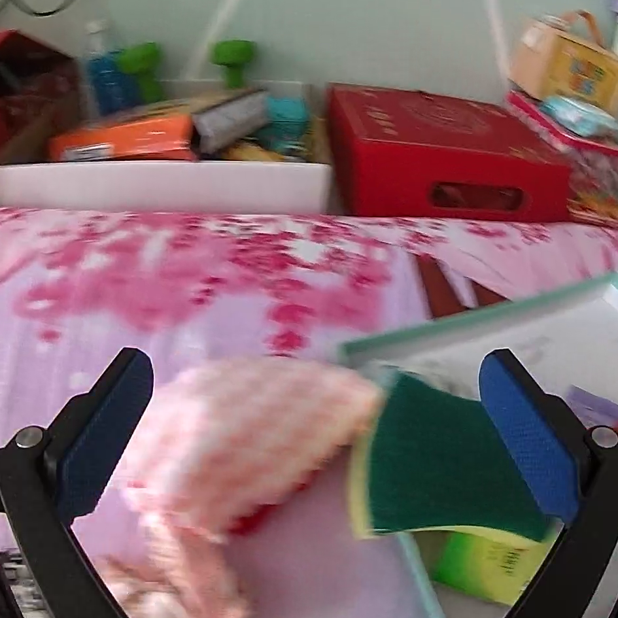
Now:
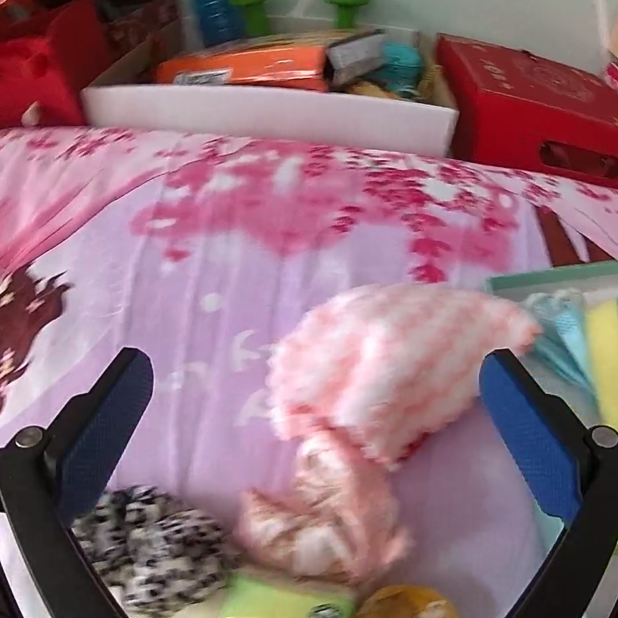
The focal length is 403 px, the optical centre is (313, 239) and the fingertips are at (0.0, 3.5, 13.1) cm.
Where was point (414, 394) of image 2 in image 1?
[231, 470]
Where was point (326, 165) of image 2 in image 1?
[195, 235]
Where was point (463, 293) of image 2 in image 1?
[301, 365]
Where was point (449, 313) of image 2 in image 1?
[278, 388]
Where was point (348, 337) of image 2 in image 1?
[172, 415]
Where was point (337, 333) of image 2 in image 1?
[165, 411]
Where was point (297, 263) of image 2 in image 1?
[155, 339]
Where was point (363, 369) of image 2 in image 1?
[177, 448]
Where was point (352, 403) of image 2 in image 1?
[166, 480]
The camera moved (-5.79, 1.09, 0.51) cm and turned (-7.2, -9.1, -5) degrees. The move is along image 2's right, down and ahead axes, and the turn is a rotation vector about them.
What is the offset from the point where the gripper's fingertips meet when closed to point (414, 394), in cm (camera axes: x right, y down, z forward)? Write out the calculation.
Same point in image 1: (231, 470)
Lens distortion: too large to triangulate
Depth by eye ≈ 15.3 cm
Right of the camera ≈ 4.1 cm
Down from the camera ≈ 6.3 cm
Offset = (right, down, depth) − fingertips = (4.1, 6.3, 15.3) − (0.0, 3.5, 13.1) = (4.1, 2.8, 2.2) cm
Between the fingers? no
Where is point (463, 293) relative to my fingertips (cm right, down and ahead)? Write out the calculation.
Same point in image 1: (301, 365)
Lens distortion: too large to triangulate
Depth by eye ≈ 20.1 cm
Right of the camera ≈ 7.9 cm
Down from the camera ≈ 2.9 cm
Offset = (right, down, depth) − fingertips = (7.9, 2.9, 20.1) − (0.0, 3.5, 13.1) = (7.9, -0.6, 7.0) cm
Between the fingers? no
